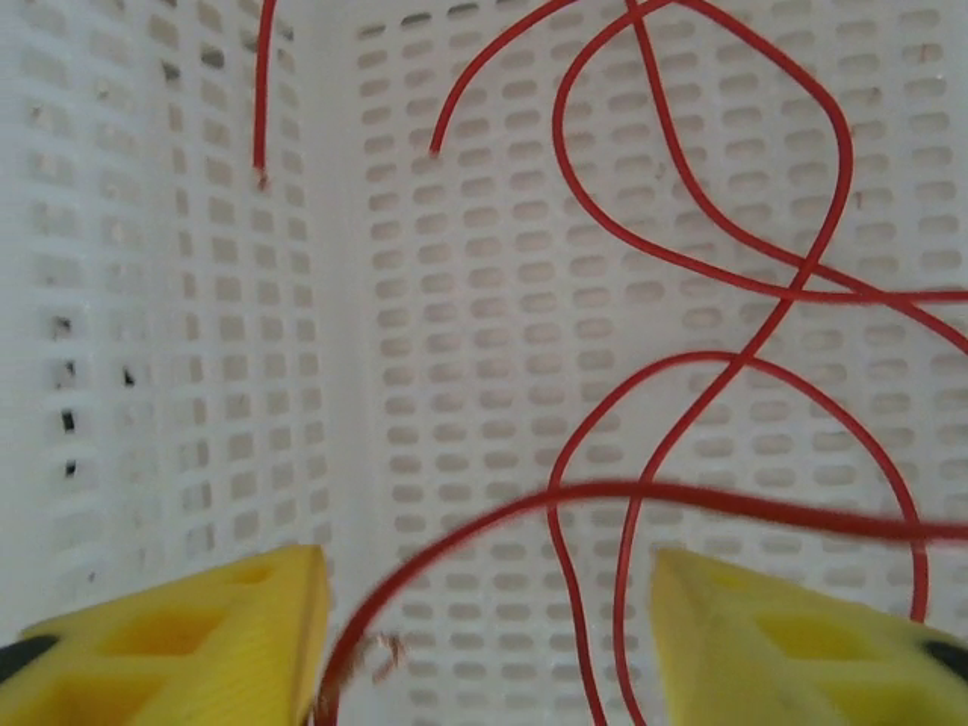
How far off are the gripper fingertips from the white perforated basket at (344, 359)?

About 112 mm

